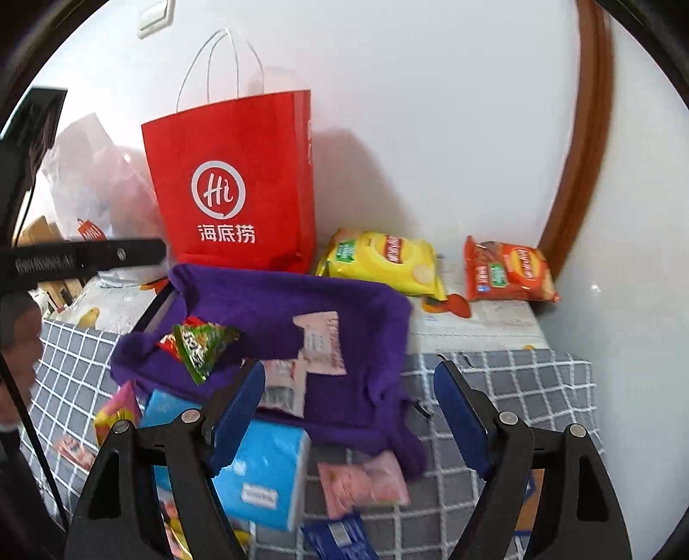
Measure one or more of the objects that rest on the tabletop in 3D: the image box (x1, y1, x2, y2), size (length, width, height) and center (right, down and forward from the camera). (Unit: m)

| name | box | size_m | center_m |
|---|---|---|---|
| pink snack packet | [317, 451, 410, 519] | [0.070, 0.052, 0.016] | [0.015, 0.176, 0.176] |
| pink snack packet | [293, 311, 347, 375] | [0.065, 0.050, 0.030] | [-0.028, 0.073, 0.294] |

